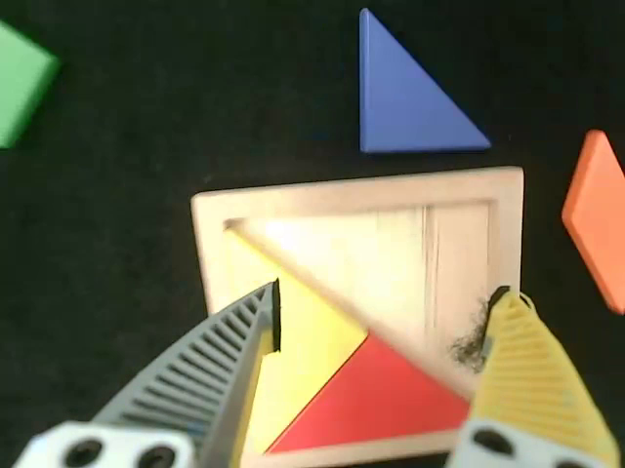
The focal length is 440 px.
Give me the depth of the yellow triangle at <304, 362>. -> 0.174 m
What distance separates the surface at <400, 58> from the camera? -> 0.145 m
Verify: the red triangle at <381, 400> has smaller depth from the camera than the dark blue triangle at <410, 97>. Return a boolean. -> false
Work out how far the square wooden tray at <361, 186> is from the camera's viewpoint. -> 0.158 m
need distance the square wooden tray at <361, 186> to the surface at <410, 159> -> 0.021 m
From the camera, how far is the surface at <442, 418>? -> 0.181 m
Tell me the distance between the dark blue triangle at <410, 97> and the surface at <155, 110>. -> 0.086 m
